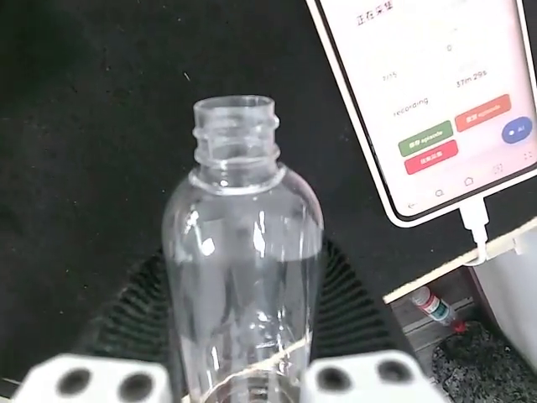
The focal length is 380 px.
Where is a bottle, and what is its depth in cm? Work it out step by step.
Pixel: (431, 306)
Endpoints: (432, 319), (445, 302)
Apparent size = √((445 − 432)² + (319 − 302)²) = 21 px
Physical size ≈ 7.9 cm
Distance = focal length × physical size / apparent size = 380 × 7.9 / 21 = 143.0 cm
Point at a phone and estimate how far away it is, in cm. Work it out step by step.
Pixel: (435, 75)
Endpoints: (350, 116), (529, 49)
Apparent size = √((529 − 350)² + (116 − 49)²) = 191 px
Physical size ≈ 7.7 cm
Distance = focal length × physical size / apparent size = 380 × 7.7 / 191 = 15.3 cm
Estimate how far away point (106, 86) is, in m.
0.159
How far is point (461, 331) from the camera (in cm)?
134.3
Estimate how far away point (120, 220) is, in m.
0.182
